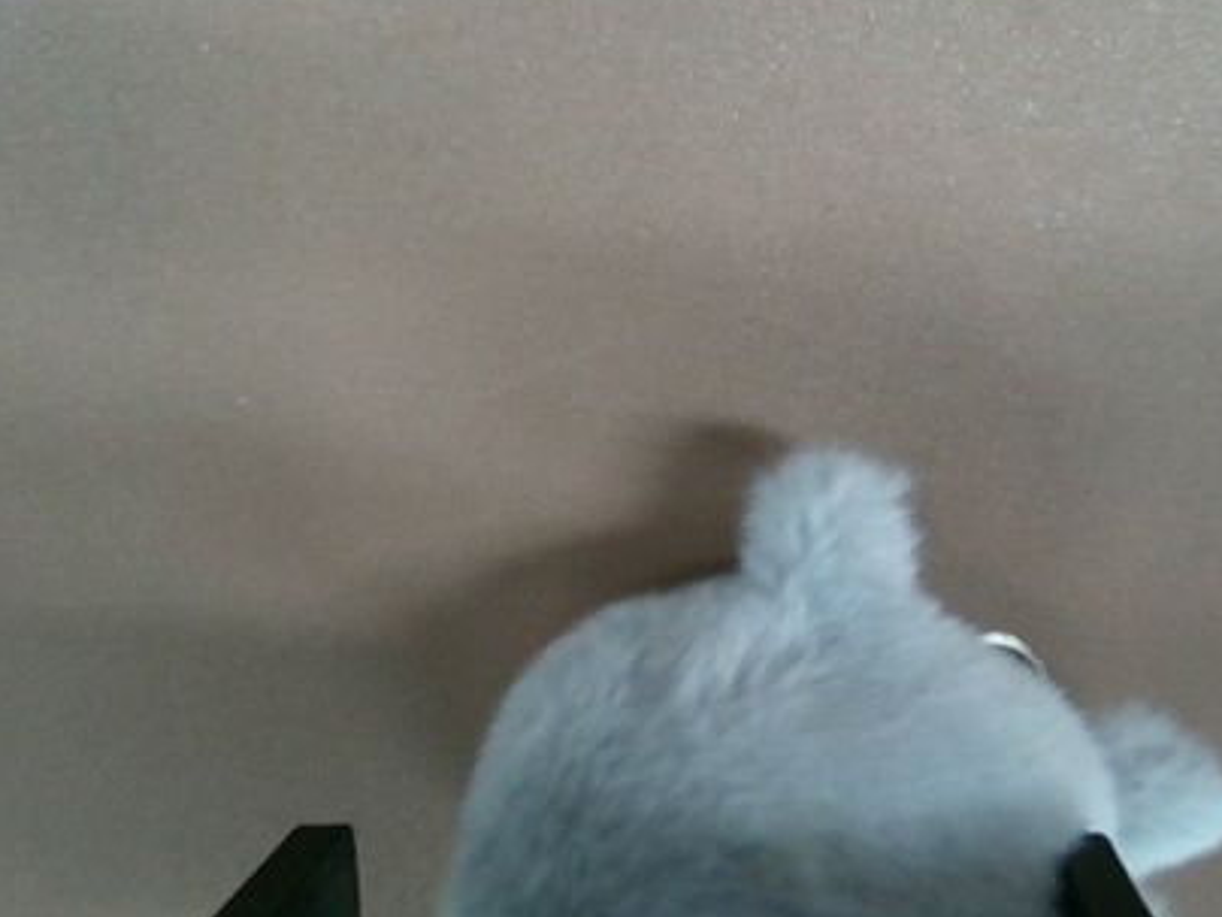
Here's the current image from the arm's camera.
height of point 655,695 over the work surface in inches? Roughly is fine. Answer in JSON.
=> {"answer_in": 1}
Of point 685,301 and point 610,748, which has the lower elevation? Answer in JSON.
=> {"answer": "point 685,301"}
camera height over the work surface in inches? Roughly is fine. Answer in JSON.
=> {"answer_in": 6}
